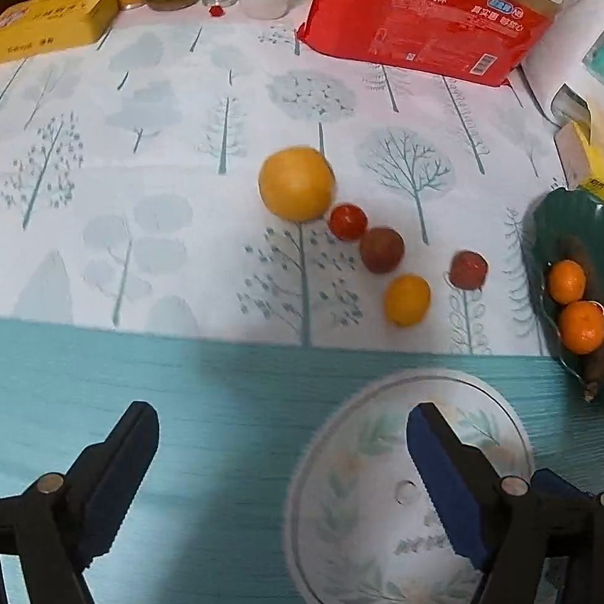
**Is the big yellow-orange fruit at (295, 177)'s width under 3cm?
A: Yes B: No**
B

